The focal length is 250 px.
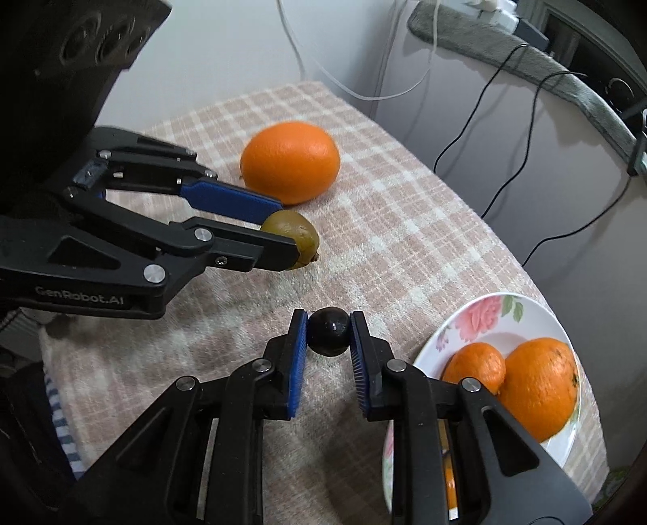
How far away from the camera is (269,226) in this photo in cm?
12.6

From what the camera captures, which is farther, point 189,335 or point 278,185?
point 278,185

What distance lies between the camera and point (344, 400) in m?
0.129

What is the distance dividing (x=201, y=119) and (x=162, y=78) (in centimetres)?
9.5

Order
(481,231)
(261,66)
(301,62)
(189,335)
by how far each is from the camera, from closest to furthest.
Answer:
(189,335) → (481,231) → (261,66) → (301,62)

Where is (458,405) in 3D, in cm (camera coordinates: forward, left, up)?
(6.1, -4.3, -4.9)

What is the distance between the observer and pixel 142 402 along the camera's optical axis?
10.6 cm

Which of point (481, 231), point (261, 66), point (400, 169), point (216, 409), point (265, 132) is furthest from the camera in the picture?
point (261, 66)

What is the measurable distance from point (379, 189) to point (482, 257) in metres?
0.113

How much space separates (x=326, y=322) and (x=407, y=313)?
0.075 m

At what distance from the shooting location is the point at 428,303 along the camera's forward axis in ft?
0.544

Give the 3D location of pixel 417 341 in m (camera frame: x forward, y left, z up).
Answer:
(0.150, -0.061, -0.057)

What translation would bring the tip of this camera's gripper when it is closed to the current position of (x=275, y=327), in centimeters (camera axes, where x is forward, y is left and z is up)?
(1.9, 3.2, -0.9)

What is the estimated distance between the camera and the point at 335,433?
118mm

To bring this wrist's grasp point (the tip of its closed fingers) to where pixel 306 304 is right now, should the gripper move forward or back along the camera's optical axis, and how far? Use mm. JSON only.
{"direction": "forward", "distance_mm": 29}

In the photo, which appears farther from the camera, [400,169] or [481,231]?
[400,169]

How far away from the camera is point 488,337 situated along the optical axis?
0.135 m

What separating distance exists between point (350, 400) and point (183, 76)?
16.05 inches

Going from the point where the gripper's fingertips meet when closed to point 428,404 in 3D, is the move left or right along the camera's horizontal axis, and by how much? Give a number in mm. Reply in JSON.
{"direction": "right", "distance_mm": 29}

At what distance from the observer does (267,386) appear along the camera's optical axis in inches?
2.87

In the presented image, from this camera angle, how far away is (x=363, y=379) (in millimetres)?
78

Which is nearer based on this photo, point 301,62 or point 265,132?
point 265,132

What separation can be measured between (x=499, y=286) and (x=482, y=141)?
0.280m

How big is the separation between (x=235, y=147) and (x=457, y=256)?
0.791 feet

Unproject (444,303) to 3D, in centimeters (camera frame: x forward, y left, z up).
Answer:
(16.7, -8.8, -3.5)

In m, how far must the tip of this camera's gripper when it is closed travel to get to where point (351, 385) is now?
0.045

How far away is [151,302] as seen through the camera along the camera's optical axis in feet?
0.200
